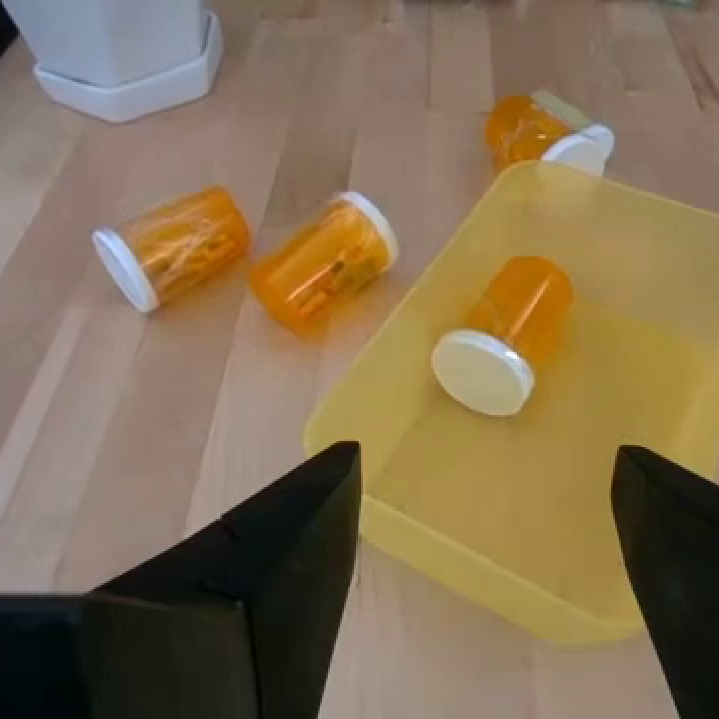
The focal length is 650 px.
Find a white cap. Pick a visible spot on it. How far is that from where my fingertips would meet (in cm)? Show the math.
Where the fingertips would meet: at (491, 480), depth ~ 11.0 cm
White cap: at (486, 376), depth ~ 27.9 cm
Forward = object depth - fingertip depth = 27.9 - 11.0 = 16.9 cm
Right of the fingertips ~ 1.4 cm
Down from the fingertips ~ -1.5 cm
Total distance = sqrt(forward**2 + right**2 + down**2) = sqrt(16.9**2 + 1.4**2 + (-1.5)**2) = 17.0 cm
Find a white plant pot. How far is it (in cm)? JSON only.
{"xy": [126, 50], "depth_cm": 41.7}
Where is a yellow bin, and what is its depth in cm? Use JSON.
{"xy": [486, 486], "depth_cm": 27.8}
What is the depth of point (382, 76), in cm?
47.7
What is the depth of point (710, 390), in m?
0.29
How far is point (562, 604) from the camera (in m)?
0.19
